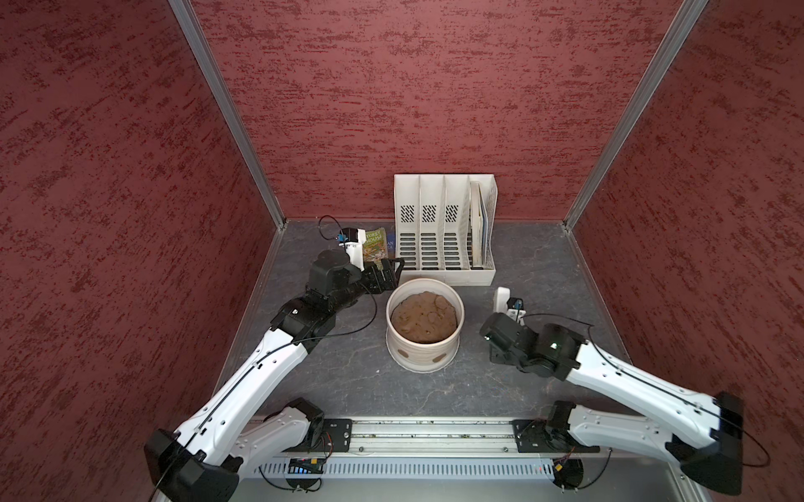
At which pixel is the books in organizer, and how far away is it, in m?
(479, 220), 0.918 m
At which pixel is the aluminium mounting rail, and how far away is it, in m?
(380, 439), 0.762 m
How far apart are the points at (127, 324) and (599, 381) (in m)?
0.870
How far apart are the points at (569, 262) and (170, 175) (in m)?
1.236
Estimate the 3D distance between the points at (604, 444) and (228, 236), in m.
1.081
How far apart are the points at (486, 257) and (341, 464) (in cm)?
71.7
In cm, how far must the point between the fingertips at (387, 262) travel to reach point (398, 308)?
20.9
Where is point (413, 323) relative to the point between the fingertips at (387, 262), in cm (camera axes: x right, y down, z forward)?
6.4, 17.1, 10.6
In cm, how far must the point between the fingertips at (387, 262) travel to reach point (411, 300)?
21.4
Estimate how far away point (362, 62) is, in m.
0.813
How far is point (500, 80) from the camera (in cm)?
84.7
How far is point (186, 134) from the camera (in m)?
0.753
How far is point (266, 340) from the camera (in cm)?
47.8
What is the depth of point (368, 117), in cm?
93.3
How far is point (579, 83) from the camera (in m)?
0.860
